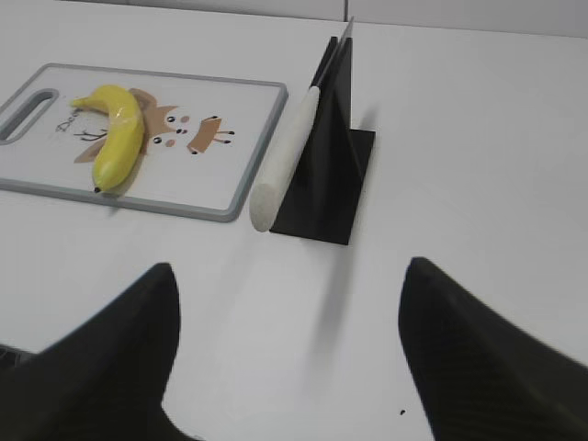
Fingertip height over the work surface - 23.7 cm
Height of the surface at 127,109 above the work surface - 3.4 cm
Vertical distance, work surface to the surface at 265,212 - 12.8 cm
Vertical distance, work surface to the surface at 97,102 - 2.2 cm
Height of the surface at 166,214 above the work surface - 0.0 cm
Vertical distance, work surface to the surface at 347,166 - 2.6 cm
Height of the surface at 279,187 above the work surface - 14.1 cm
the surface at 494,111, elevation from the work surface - 0.0 cm
